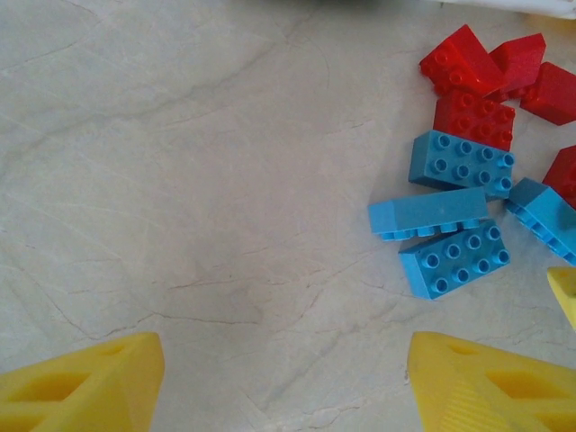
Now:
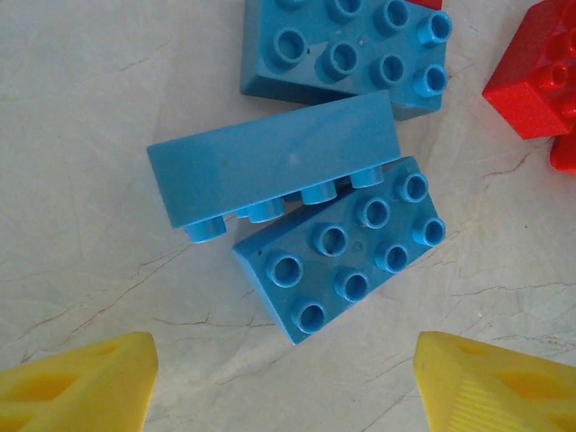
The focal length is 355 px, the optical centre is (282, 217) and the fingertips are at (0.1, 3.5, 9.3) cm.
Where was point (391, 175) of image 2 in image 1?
[482, 225]
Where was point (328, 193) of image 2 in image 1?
[453, 228]
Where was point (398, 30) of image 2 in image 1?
[488, 160]
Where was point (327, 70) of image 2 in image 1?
[454, 175]
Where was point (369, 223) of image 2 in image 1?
[470, 246]
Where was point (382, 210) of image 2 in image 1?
[477, 241]
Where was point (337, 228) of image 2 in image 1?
[455, 245]
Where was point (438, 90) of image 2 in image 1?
[507, 188]
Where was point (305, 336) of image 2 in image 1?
[437, 295]
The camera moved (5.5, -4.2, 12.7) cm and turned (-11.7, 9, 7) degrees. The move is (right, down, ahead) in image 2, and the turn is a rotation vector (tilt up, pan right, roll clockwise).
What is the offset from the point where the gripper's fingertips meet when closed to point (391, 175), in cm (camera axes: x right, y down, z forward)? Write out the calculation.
Same point in image 1: (482, 225)
Lens distortion: small
Without the rotation = (482, 225) rotated by (11.7, -9, -7) degrees = (413, 134)
Shift in y = 134 - 175 = -41 px
Pixels from centre = 134 - 217 = -83 px
Depth = (focal length * move down - pixels from centre * move ahead) / shift = (355 * (-4.2) - (-83) * 12.7) / (-41) = (-1491 - (-1054.1)) / (-41) = -436.9 / (-41) = 10.7 cm
Right of the camera = (x - centre x) * depth / focal length = (391 - 282) * 10.7 / 355 = 3.3 cm
Down from the camera = (y - centre y) * depth / focal length = (175 - 217) * 10.7 / 355 = -1.3 cm
From the fingertips = (right, down, depth) - fingertips = (3.3, -1.3, 10.7) - (0.1, 3.5, 9.3) = (3.2, -4.8, 1.4) cm
Between the fingers? no
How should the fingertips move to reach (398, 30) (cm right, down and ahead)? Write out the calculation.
Same point in image 1: (488, 160)
Lens distortion: small
Without the rotation = (488, 160) rotated by (11.7, -9, -7) degrees = (416, 68)
Shift in y = 68 - 30 = 38 px
Pixels from centre = 68 - 217 = -149 px
Depth = (focal length * move down - pixels from centre * move ahead) / shift = (355 * (-4.2) - (-149) * 12.7) / 38 = (-1491 - (-1892.3)) / 38 = 401.3 / 38 = 10.6 cm
Right of the camera = (x - centre x) * depth / focal length = (398 - 282) * 10.6 / 355 = 3.5 cm
Down from the camera = (y - centre y) * depth / focal length = (30 - 217) * 10.6 / 355 = -5.6 cm
From the fingertips = (right, down, depth) - fingertips = (3.5, -5.6, 10.6) - (0.1, 3.5, 9.3) = (3.4, -9.1, 1.3) cm
Between the fingers? no
